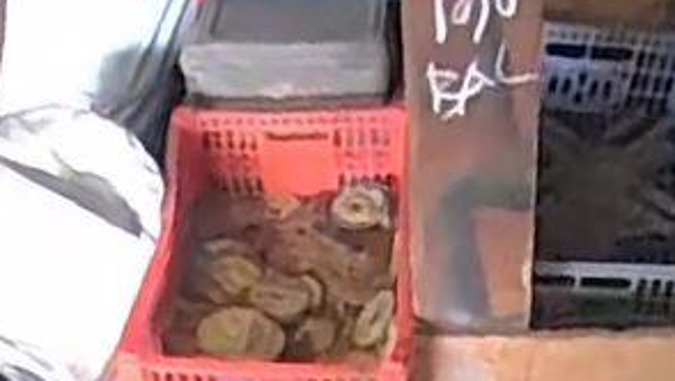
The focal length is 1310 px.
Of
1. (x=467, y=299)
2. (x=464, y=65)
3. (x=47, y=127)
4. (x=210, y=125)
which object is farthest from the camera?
(x=210, y=125)

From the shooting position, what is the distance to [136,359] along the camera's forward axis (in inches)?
54.89

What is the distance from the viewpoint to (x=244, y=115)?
1672 mm

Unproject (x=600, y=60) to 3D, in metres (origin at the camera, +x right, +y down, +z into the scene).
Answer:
(0.340, -0.167, 1.738)

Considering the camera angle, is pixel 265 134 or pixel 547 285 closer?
pixel 547 285

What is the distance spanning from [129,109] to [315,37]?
0.879ft

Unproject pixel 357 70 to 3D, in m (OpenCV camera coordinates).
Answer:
(0.024, -0.151, 1.668)

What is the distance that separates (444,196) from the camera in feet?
4.280

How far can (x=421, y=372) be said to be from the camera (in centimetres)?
144.3

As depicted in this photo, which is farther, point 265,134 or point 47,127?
point 265,134

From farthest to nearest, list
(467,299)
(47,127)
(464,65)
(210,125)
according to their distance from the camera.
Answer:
(210,125) → (47,127) → (467,299) → (464,65)

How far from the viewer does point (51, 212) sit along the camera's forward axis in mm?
1475

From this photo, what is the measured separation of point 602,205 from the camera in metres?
1.694

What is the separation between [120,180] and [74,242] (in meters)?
0.094

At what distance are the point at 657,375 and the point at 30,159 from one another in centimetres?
73.1

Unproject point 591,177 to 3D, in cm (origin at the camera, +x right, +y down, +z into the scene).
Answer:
(32.4, -1.5, 170.3)

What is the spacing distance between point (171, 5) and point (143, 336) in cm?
45.7

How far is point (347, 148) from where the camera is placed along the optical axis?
166.4cm

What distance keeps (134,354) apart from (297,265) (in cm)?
26.5

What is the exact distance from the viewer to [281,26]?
180.0 centimetres

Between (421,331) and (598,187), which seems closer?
(421,331)

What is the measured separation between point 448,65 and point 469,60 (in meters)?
0.022

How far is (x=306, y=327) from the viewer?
4.941ft
